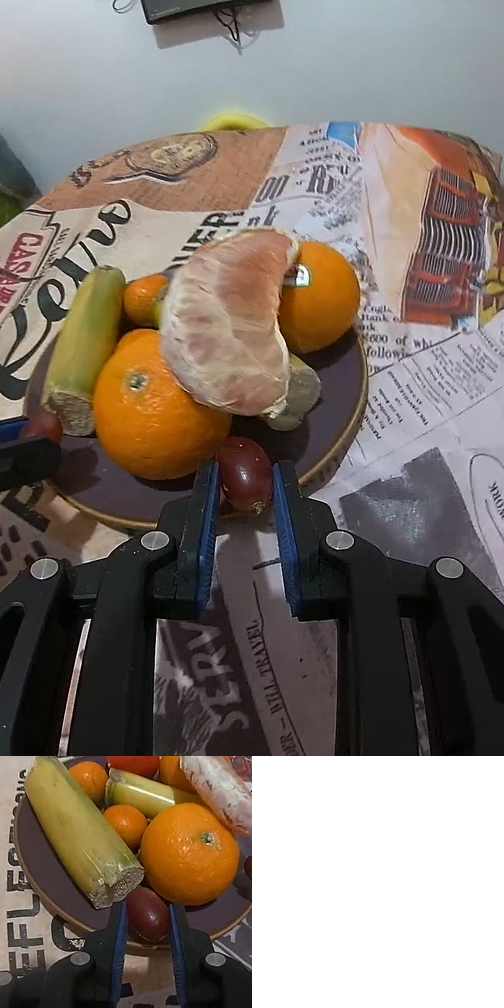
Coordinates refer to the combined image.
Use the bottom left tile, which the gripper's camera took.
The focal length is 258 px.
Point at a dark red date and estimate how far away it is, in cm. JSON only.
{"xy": [147, 919], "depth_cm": 11.7}
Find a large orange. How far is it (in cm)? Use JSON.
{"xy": [189, 853], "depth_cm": 13.9}
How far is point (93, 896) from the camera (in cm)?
13.4
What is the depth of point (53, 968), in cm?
7.1
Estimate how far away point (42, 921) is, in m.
0.144
